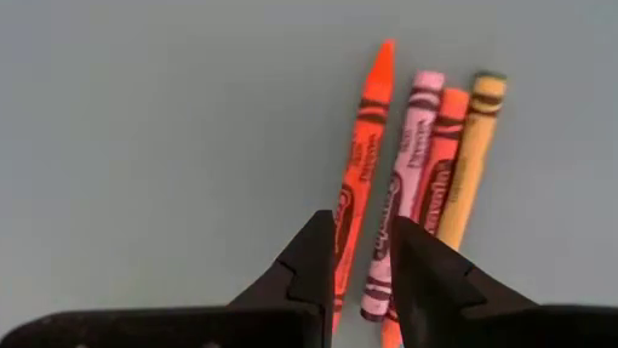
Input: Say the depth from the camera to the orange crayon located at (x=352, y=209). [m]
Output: 0.119
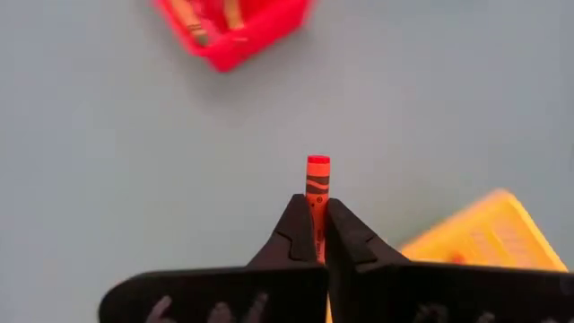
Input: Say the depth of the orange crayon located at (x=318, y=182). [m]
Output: 0.097
